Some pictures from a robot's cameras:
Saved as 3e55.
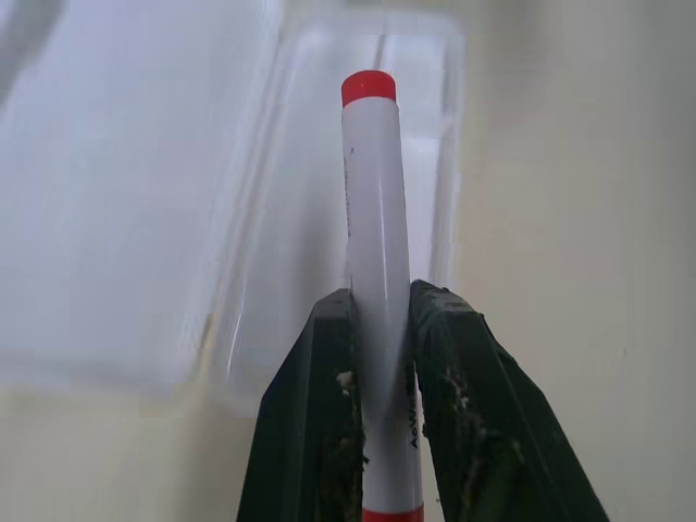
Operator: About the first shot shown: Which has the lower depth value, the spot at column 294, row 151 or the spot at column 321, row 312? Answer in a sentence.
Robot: Of the spot at column 294, row 151 and the spot at column 321, row 312, the shallower in depth is the spot at column 321, row 312.
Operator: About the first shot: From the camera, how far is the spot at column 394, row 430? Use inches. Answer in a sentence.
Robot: The spot at column 394, row 430 lies at roughly 3.3 inches from the camera.
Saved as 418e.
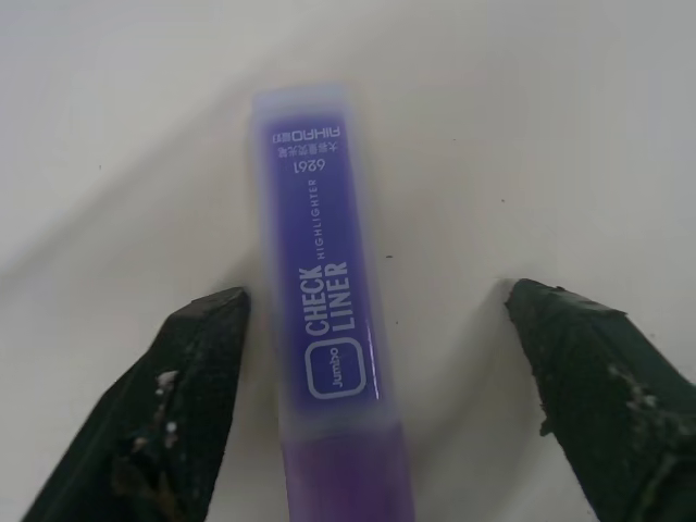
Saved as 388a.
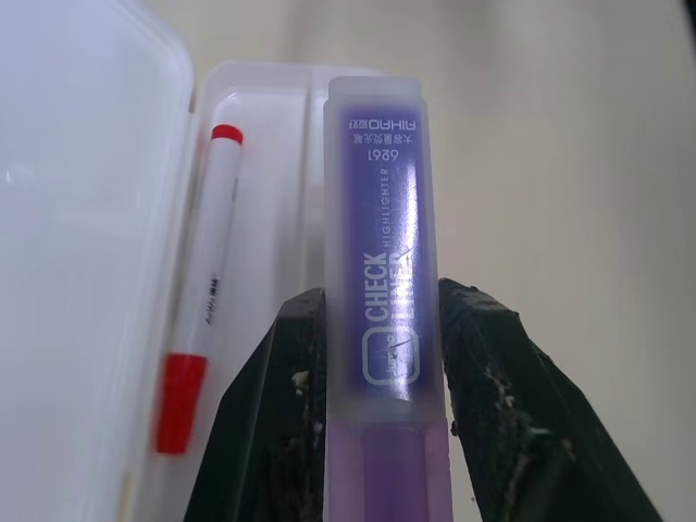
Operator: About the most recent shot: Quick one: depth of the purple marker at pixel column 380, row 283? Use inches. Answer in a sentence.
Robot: The purple marker at pixel column 380, row 283 is at a depth of 3.6 inches.
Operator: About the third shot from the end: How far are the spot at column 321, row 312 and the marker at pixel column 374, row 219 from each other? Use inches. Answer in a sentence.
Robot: Between the spot at column 321, row 312 and the marker at pixel column 374, row 219, the distance is 1.0 inches.
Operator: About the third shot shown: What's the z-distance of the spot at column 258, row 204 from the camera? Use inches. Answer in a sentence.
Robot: Along the camera's viewing axis, the spot at column 258, row 204 is 7.2 inches out.
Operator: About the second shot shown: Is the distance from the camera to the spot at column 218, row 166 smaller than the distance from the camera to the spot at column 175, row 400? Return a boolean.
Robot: false
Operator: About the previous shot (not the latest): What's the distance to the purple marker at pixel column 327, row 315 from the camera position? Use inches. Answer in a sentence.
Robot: Along the camera's viewing axis, the purple marker at pixel column 327, row 315 is 3.5 inches out.
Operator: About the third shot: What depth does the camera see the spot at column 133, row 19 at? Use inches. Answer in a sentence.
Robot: The distance from the camera to the spot at column 133, row 19 comes out to 6.5 inches.
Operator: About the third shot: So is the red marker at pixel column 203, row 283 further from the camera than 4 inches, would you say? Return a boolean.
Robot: true
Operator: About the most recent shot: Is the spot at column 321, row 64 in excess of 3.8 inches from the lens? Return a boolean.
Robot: true
